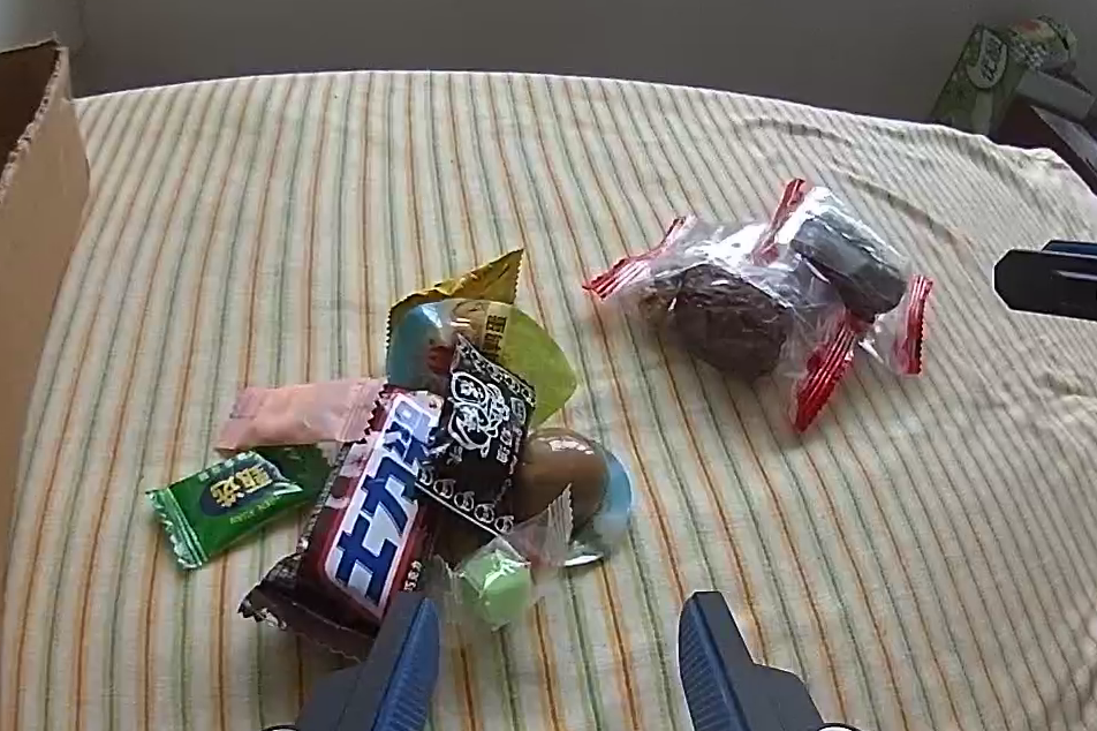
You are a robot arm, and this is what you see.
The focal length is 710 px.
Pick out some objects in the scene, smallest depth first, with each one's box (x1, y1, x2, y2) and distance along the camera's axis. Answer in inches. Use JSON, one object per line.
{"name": "green candy wrapper", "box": [456, 537, 535, 631], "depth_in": 5.9}
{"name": "green candy wrapper", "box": [145, 446, 330, 570], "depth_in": 6.2}
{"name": "black snack packet", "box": [419, 338, 535, 535], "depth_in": 6.3}
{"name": "pink candy wrapper", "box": [214, 378, 381, 453], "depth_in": 6.7}
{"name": "brown packaged egg", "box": [507, 428, 608, 529], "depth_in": 6.8}
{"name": "yellow snack packet", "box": [386, 250, 578, 423], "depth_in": 7.5}
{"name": "cardboard box", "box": [929, 16, 1090, 136], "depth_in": 28.9}

